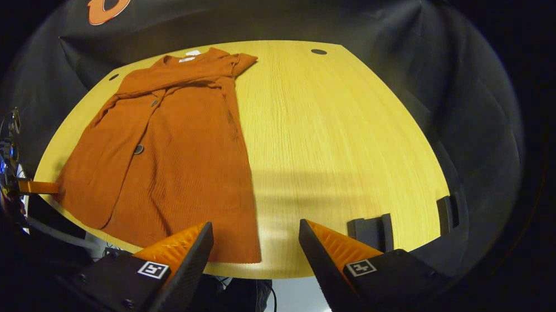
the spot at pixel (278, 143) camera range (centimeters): 26
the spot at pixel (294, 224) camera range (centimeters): 19
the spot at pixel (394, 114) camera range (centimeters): 32
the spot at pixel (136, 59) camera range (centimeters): 51
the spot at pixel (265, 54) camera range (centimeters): 47
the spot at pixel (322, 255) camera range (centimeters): 9
